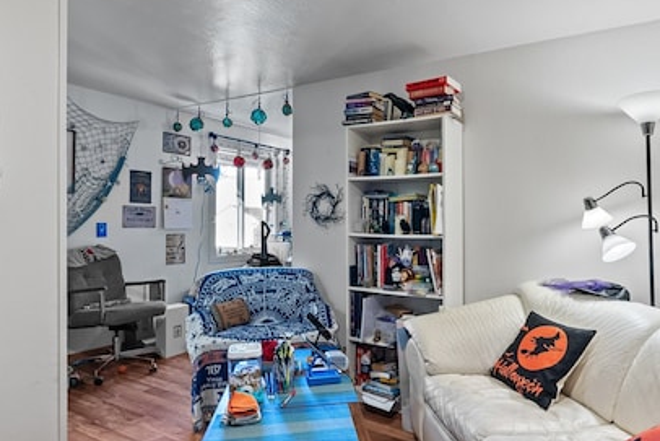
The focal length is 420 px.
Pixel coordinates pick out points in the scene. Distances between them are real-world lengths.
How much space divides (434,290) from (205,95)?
8.93 feet

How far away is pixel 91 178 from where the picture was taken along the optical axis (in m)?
3.93

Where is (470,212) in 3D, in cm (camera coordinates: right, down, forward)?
(96, -5, 269)

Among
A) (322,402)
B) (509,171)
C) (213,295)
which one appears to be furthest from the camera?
(213,295)

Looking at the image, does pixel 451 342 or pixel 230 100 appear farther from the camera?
pixel 230 100

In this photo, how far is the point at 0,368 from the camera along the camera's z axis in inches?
68.9

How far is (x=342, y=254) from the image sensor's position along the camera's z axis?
3.25m

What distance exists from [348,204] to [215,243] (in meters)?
2.30

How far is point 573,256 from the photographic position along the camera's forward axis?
2289 mm

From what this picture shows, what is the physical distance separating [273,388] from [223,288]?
156 centimetres

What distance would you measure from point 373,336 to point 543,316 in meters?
1.20

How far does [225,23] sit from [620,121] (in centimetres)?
229

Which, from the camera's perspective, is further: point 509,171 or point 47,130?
point 509,171

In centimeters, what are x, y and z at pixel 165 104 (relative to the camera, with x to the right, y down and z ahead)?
(-156, -112, 432)

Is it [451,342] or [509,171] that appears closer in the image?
[451,342]

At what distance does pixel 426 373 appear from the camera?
2.05 metres

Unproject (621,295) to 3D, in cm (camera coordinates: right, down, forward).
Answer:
(153, 39, 199)

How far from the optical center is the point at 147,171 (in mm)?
4292

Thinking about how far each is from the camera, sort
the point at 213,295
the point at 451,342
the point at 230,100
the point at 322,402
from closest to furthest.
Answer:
the point at 322,402
the point at 451,342
the point at 213,295
the point at 230,100

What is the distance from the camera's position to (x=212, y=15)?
92.8 inches

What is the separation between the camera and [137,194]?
422 centimetres

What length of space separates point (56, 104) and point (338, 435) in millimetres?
1723

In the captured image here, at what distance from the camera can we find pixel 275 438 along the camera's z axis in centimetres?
143
